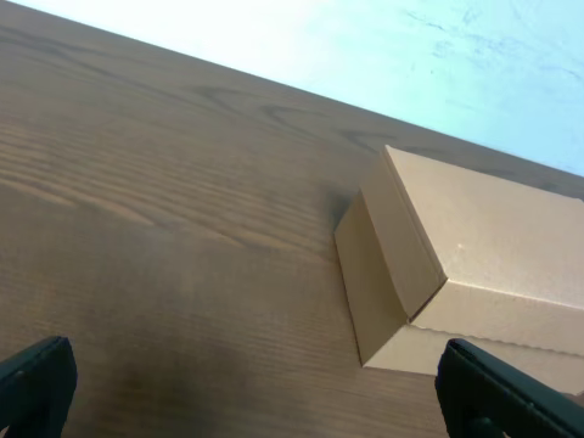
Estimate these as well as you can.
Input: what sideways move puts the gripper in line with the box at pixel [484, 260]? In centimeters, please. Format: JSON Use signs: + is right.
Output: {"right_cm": 13.6}
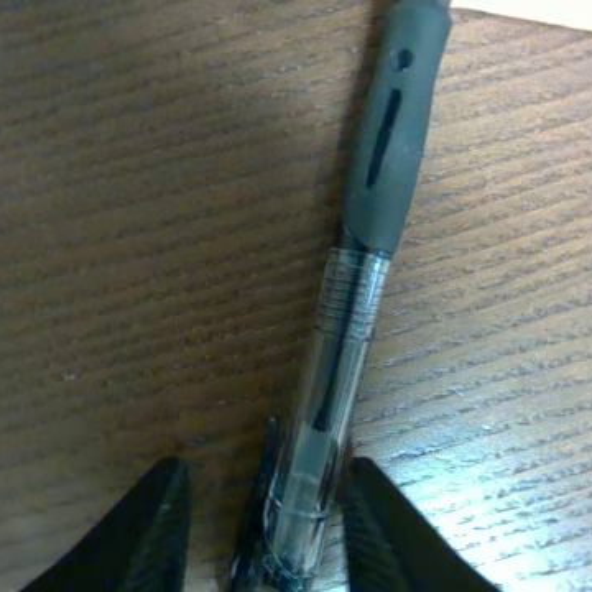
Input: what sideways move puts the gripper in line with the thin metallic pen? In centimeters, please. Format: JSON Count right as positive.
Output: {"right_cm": 1.6}
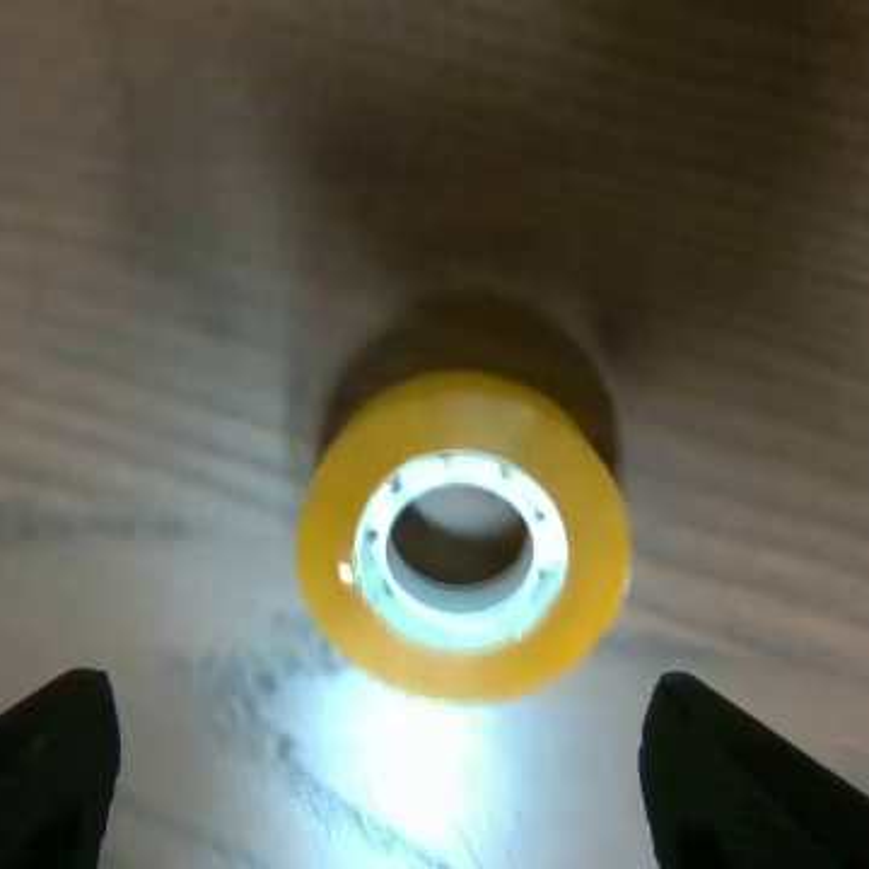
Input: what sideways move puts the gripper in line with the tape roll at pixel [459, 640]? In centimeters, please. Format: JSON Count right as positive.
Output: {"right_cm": 1.6}
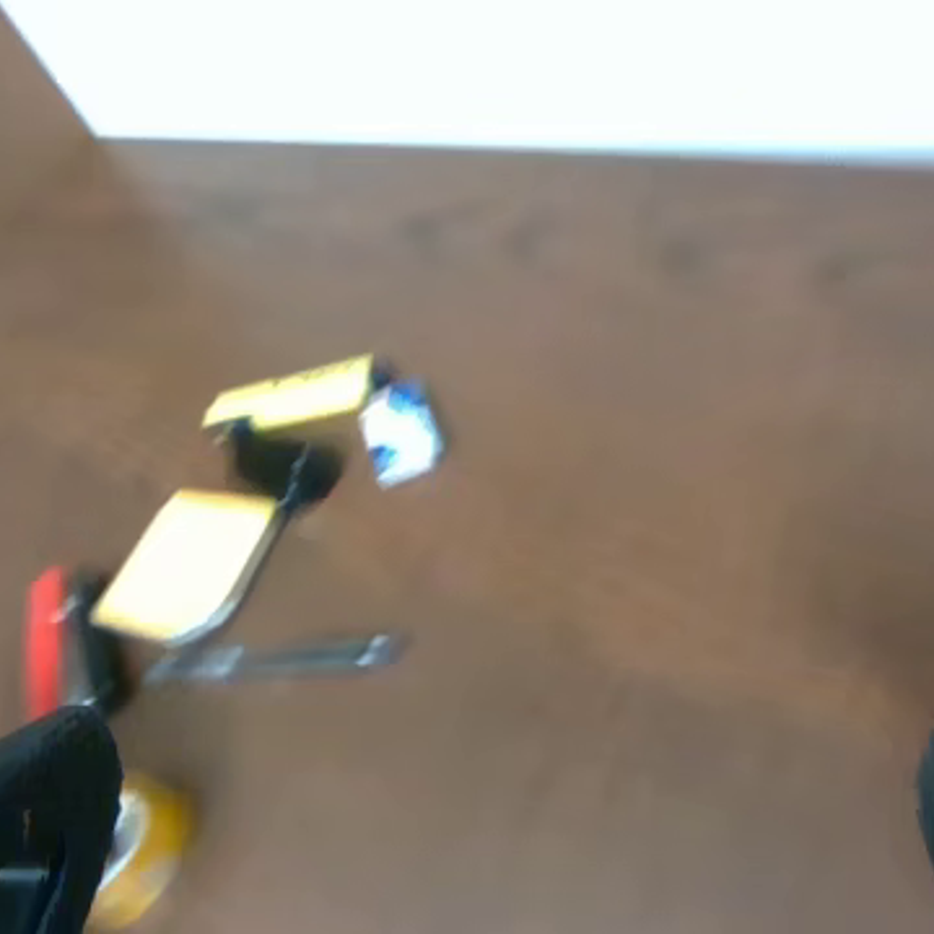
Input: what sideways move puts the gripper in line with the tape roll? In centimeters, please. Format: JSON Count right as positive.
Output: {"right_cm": -15.5}
